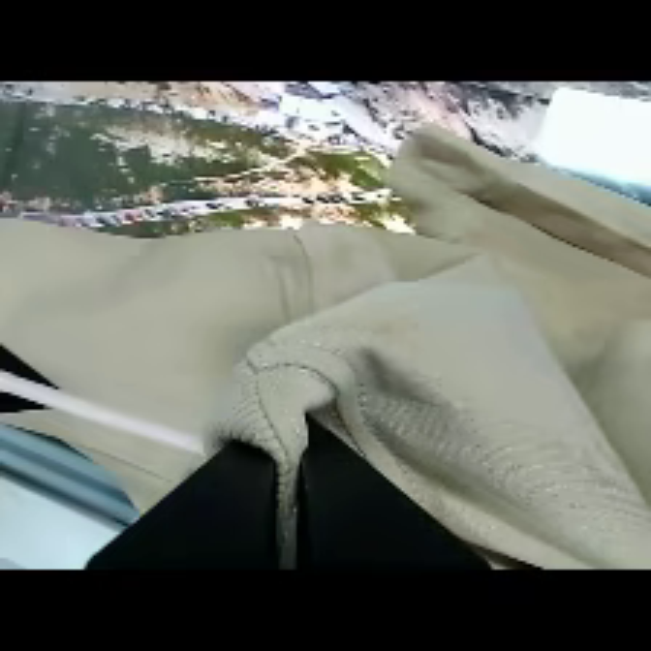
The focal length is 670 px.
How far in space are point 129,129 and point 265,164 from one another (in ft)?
0.427

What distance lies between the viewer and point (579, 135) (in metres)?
0.454

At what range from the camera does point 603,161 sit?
1.468 ft

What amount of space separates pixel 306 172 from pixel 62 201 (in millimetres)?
220

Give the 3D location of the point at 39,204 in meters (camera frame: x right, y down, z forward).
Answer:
(-0.212, -0.136, 0.583)

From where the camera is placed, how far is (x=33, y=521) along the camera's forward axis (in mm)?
562

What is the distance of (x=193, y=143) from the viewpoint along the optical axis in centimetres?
53.9

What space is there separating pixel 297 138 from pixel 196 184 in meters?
0.090

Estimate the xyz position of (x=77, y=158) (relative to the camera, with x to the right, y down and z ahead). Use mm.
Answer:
(-177, -174, 575)

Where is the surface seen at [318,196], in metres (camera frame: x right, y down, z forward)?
(0.027, -0.124, 0.502)

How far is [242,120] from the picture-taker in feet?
1.729

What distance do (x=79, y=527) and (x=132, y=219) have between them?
0.845ft

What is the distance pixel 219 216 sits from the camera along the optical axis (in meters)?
0.526

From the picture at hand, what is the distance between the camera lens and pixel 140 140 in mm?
556

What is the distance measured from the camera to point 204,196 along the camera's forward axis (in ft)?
1.747

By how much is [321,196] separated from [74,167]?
226 millimetres

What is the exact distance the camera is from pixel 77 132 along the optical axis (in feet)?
1.891
